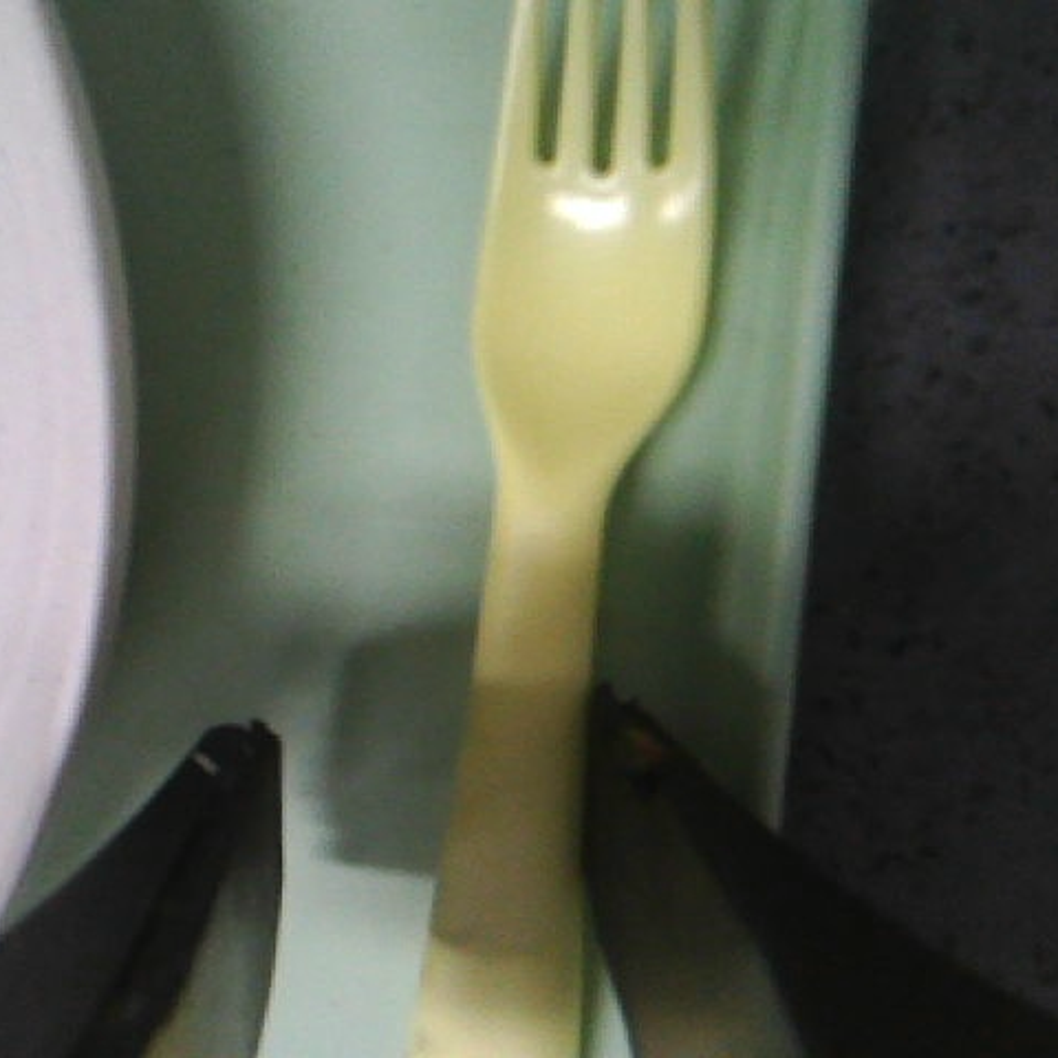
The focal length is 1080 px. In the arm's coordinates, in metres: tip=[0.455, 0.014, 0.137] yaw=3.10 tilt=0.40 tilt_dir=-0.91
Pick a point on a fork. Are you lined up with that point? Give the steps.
Fork: at (598, 243)
Spot straight below the gripper: (446, 786)
Offset right in the picture ≈ 0.018 m
Offset up in the picture ≈ 0.059 m
Picture right, in the arm's axes = (cos(yaw), sin(yaw)) = (cos(3.10), sin(3.10)) = (-0.999, 0.042)
Picture up, in the arm's axes = (-sin(yaw), cos(yaw)) = (-0.042, -0.999)
Move = offset right × picture right + offset up × picture up = 0.018 × (-0.999, 0.042) + 0.059 × (-0.042, -0.999) = (-0.020, -0.058) m
Goal = tip + move = (0.455, 0.014) + (-0.020, -0.058) = (0.435, -0.044) m
Length of the move = √((-0.020)² + (-0.058)²) = 0.061 m
Lined up (within 0.02 m)? 0.061 ≥ 0.02, so no
